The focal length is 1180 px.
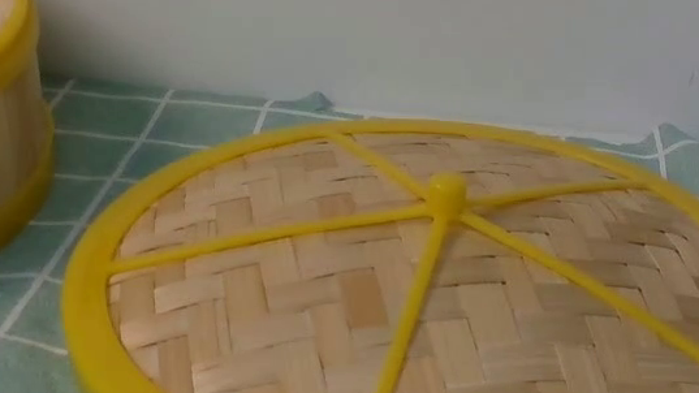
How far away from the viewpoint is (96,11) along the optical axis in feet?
1.928

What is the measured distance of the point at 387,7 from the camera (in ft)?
1.837

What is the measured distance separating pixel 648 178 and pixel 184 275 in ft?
0.661

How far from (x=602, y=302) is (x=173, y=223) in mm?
160

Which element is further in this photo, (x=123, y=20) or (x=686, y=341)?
(x=123, y=20)

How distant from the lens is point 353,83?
582mm

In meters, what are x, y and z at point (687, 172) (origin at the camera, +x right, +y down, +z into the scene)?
(0.152, -0.011, 0.525)

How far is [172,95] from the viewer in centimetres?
59.1

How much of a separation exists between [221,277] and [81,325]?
0.156 ft

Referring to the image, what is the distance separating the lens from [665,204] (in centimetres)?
46.4

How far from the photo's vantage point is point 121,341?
38.2cm

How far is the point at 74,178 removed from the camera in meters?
0.511

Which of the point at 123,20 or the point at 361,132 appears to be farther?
the point at 123,20

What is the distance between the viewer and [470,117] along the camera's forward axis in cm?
58.0

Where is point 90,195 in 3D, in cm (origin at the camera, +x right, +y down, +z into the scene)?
(-10.5, 0.1, 50.0)

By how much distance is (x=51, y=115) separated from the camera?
51.6 cm

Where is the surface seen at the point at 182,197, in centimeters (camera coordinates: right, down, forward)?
(-6.3, 0.1, 46.4)

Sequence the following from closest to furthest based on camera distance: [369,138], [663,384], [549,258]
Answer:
[663,384] < [549,258] < [369,138]

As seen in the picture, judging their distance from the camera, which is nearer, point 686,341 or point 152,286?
point 686,341

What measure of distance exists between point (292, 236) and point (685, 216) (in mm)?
157

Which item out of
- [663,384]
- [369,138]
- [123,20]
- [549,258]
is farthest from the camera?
[123,20]

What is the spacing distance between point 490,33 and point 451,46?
0.064 ft

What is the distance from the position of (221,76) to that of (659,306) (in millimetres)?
279
